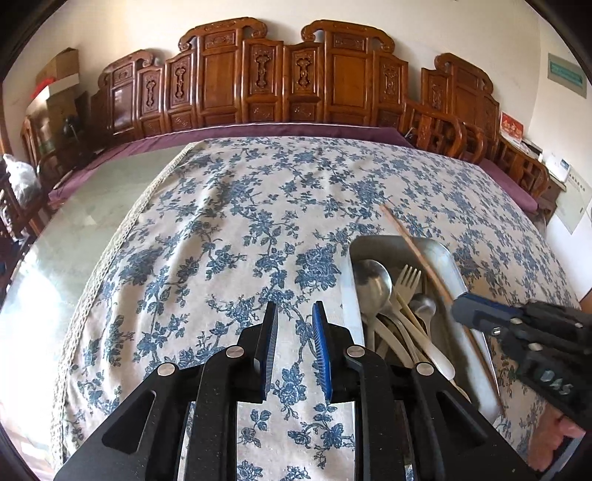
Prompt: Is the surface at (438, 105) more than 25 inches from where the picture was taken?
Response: Yes

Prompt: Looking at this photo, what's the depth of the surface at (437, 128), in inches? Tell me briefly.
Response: That's 28.9 inches.

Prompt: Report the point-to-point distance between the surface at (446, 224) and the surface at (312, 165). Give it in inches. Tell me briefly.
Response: 11.3 inches or so.

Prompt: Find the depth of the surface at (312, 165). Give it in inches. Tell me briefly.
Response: Approximately 17.7 inches.

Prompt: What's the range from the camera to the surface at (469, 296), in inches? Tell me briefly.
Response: Approximately 4.6 inches.

